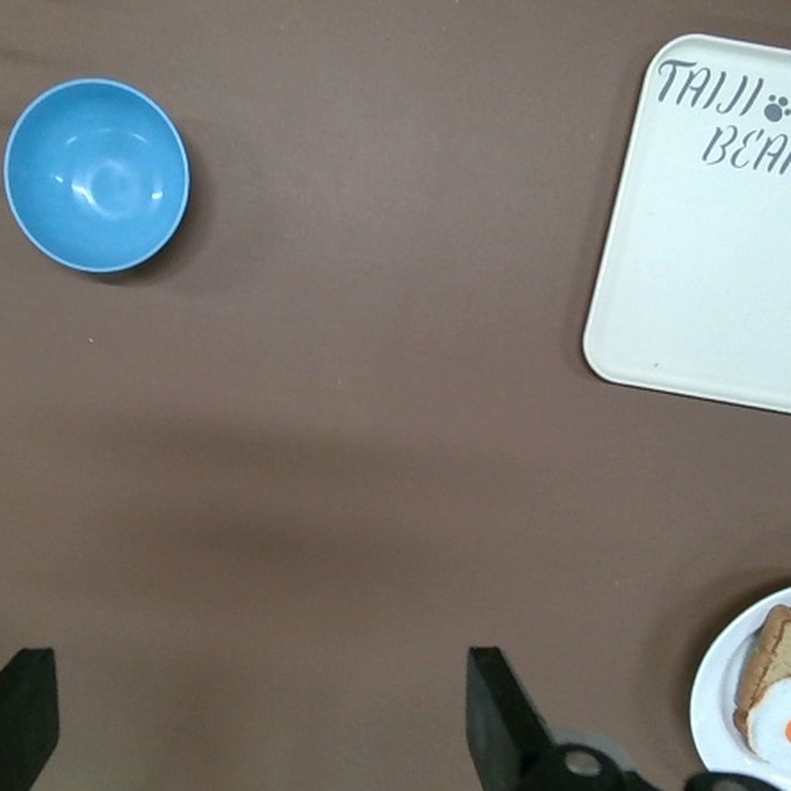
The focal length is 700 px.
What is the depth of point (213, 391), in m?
0.57
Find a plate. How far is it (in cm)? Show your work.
Position in the image: (738, 274)
Endpoints: (725, 402), (785, 51)
Size in the image = sqrt((785 - 725)**2 + (402 - 51)**2) = 356 px
Physical size ~ 26.7 cm
Depth = focal length * physical size / size in the image = 700 * 26.7 / 356 = 52.5 cm
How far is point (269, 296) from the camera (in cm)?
56.0
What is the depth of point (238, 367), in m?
0.57
